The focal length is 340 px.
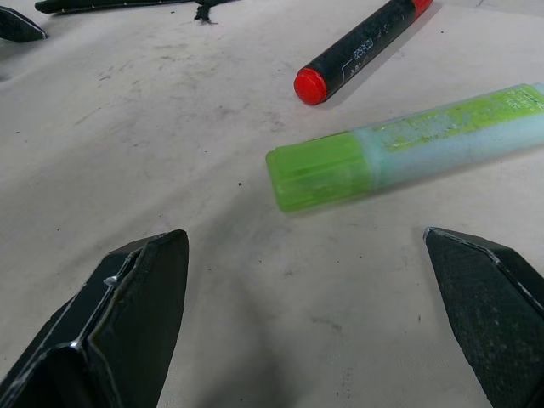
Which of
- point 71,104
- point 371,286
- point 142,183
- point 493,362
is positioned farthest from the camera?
point 71,104

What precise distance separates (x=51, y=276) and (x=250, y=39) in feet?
0.566

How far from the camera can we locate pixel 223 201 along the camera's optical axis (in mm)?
129

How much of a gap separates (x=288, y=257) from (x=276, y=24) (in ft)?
0.558

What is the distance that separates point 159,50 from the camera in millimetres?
224

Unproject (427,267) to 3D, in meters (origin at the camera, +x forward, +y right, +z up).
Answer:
(0.103, 0.049, -0.019)

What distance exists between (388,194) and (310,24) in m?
0.142

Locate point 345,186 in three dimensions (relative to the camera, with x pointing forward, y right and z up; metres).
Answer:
(0.120, 0.028, 0.006)

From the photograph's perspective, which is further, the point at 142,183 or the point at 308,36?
the point at 308,36

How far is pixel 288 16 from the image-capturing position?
0.220 meters

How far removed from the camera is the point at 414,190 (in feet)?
0.395

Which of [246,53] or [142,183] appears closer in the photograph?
[142,183]

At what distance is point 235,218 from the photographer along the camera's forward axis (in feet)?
0.408

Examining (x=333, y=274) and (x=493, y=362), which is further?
(x=333, y=274)

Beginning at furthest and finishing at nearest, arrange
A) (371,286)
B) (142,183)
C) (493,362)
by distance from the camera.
(142,183)
(371,286)
(493,362)

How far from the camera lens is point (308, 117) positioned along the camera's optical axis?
0.154m

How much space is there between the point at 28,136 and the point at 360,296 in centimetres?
19.2

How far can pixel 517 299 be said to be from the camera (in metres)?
0.063

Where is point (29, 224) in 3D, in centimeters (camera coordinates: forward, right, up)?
(13.7, -9.8, -0.8)

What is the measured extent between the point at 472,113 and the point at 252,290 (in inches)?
4.08

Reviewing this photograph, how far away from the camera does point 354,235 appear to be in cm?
11.3

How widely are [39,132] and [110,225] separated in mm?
98

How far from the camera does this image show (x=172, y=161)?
148 mm
